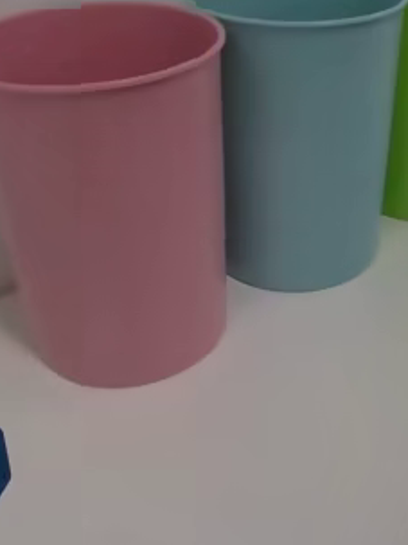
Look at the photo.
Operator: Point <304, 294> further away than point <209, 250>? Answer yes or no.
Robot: yes
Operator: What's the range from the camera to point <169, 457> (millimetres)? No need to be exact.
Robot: 453 millimetres
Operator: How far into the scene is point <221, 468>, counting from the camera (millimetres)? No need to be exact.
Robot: 442 millimetres
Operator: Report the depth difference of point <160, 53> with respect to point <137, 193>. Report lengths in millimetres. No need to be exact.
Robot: 82 millimetres
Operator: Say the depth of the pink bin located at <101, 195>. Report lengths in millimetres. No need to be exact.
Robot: 415 millimetres
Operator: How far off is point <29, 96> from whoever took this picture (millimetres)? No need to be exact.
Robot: 376 millimetres
